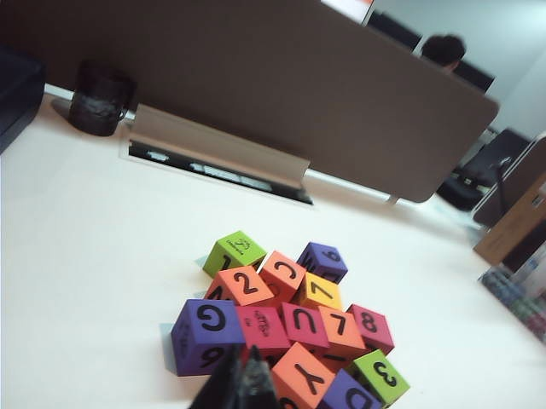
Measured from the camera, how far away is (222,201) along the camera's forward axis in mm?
653

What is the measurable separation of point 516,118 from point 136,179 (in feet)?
16.80

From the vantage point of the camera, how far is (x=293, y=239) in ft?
2.17

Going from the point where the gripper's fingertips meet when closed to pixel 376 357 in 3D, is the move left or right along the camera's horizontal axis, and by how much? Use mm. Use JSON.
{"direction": "right", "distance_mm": 117}

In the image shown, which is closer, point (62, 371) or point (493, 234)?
point (62, 371)

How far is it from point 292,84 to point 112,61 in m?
0.32

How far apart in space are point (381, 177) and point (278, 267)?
573mm

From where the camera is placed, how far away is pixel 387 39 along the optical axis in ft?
2.47

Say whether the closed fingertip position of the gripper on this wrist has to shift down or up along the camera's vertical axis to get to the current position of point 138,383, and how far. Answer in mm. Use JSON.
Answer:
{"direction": "down", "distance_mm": 118}

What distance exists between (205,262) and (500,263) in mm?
863

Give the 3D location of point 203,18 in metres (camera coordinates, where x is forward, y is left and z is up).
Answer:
(0.651, 0.129, 0.314)

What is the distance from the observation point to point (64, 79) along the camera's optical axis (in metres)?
0.66

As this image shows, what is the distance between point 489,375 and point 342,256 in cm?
28.7

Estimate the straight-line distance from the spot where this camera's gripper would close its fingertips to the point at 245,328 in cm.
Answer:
29.8

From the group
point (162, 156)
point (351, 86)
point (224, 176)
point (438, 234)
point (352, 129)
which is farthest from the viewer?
point (438, 234)

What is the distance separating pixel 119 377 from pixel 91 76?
459 mm

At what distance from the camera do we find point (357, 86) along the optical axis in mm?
794

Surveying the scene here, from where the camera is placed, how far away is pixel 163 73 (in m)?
0.69

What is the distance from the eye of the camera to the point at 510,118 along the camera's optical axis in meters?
4.66

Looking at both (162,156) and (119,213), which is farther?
(162,156)

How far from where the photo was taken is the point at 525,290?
874 mm

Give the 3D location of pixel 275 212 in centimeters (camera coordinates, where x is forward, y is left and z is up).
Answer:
(70.6, 0.8, -1.3)

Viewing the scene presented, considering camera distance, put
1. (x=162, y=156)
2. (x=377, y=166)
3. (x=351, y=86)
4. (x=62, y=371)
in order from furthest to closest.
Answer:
(x=377, y=166)
(x=351, y=86)
(x=162, y=156)
(x=62, y=371)

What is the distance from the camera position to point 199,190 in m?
0.65

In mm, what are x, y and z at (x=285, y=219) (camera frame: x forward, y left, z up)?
(705, -9, -25)

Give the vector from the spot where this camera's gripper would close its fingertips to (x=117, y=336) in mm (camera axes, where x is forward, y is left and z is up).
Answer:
(274, 145, -86)

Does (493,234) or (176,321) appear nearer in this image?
(176,321)
